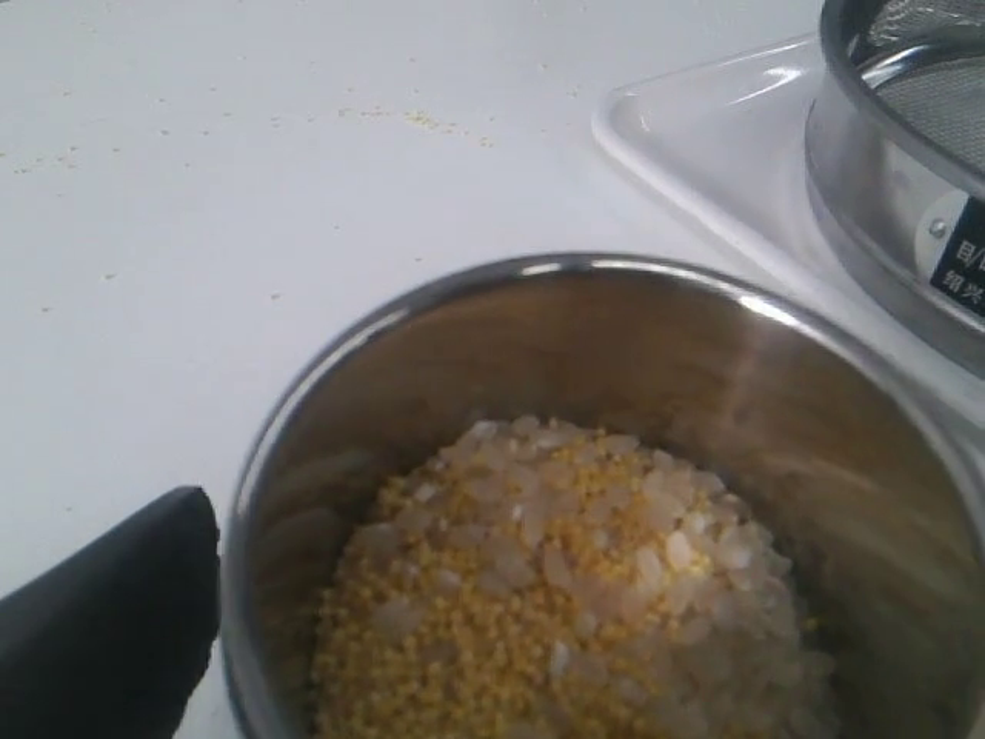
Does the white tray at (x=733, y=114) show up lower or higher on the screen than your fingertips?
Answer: higher
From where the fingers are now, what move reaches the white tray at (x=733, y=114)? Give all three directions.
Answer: 8.4 centimetres right, 5.0 centimetres up and 17.8 centimetres forward
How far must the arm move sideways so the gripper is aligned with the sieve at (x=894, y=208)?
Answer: 9.3 centimetres right
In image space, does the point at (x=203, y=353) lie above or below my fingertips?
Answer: above
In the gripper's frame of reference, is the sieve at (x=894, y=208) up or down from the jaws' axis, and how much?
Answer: 3.7 centimetres up
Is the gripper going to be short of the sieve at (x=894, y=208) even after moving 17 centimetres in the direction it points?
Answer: no
